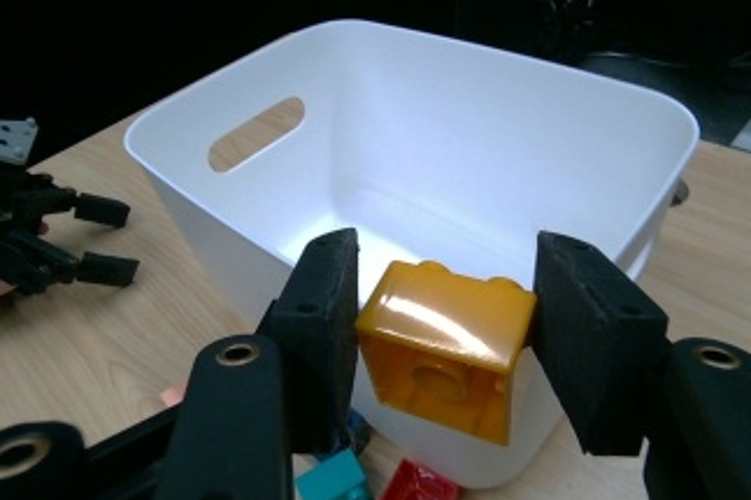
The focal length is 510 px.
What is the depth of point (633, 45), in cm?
191.4
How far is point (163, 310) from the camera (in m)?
0.381
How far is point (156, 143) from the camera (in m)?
0.291
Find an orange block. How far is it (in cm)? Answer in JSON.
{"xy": [442, 324], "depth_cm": 9.8}
